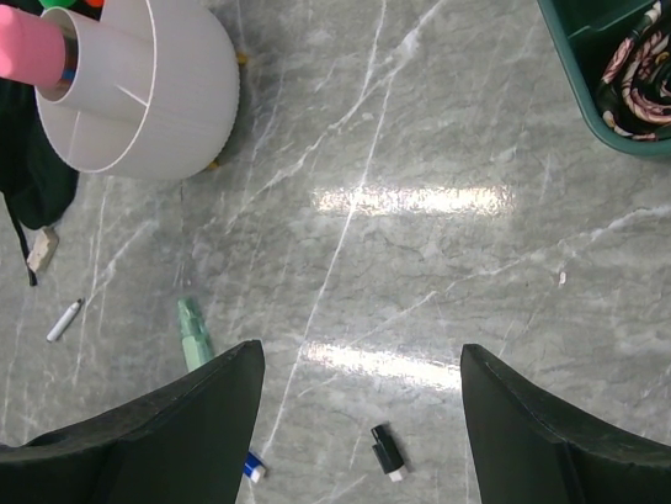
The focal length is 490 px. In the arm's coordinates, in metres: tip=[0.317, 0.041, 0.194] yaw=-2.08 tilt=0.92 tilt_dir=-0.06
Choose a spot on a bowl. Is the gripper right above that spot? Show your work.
Bowl: at (170, 105)
Going straight down, the gripper lands at: (515, 302)
Offset right in the picture ~ -0.212 m
Offset up in the picture ~ 0.134 m
Picture right, in the arm's axes = (cos(yaw), sin(yaw)) = (cos(-2.08), sin(-2.08)) = (-0.487, -0.873)
Picture up, in the arm's axes = (-sin(yaw), cos(yaw)) = (0.873, -0.487)
Move = offset right * picture right + offset up * picture up = -0.212 * (-0.487, -0.873) + 0.134 * (0.873, -0.487) = (0.220, 0.120) m
Goal = tip + move = (0.317, 0.041) + (0.220, 0.120) = (0.537, 0.161) m
Length of the move = sqrt(0.220**2 + 0.120**2) = 0.251 m
Lined up (within 0.02 m)? 0.251 >= 0.02, so no
